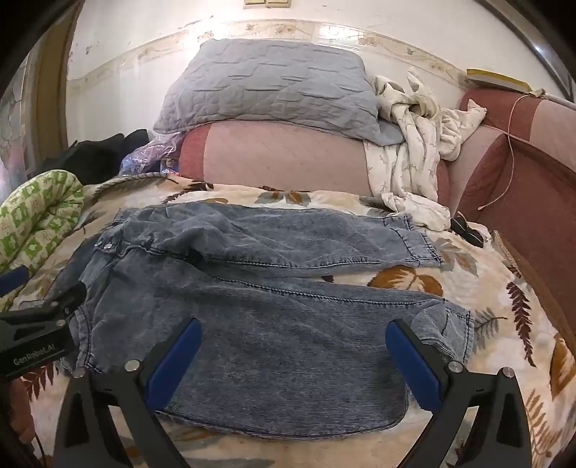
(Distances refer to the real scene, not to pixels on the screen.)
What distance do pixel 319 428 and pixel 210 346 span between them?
12.7cm

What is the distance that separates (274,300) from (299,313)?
3.2cm

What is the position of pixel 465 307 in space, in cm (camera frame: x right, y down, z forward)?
(27.3, 8.5, 25.9)

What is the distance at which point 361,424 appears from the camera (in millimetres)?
137

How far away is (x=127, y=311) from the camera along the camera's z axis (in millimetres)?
199

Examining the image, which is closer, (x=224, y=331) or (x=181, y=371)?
(x=181, y=371)

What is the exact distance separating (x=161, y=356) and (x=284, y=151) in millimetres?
519

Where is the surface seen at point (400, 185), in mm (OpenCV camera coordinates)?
(258, -162, 462)

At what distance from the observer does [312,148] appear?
0.499m

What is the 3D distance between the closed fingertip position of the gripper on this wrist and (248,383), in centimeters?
9.7

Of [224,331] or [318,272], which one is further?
[318,272]

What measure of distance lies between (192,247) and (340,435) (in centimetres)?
25.9

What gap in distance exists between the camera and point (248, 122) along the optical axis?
1.616 ft

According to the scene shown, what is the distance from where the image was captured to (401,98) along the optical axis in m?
0.421

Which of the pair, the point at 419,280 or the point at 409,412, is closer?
the point at 409,412

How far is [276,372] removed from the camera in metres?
0.183

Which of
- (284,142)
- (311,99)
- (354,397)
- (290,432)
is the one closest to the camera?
(290,432)

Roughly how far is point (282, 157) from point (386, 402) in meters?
0.518

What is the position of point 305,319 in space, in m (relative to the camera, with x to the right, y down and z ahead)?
(0.015, 0.072, 0.233)

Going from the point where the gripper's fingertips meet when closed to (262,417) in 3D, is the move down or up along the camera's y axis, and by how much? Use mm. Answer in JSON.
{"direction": "down", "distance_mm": 96}

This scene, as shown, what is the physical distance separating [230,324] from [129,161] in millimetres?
609

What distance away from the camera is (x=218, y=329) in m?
0.211

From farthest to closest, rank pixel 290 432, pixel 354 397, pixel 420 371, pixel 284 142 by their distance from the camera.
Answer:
pixel 284 142
pixel 354 397
pixel 290 432
pixel 420 371

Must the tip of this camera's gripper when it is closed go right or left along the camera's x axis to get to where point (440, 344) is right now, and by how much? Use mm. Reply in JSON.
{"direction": "right", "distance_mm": 124}

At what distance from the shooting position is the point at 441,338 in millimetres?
150

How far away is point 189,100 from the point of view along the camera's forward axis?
1.401 feet

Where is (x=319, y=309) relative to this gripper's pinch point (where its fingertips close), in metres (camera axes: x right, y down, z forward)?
(0.031, 0.028, 0.119)
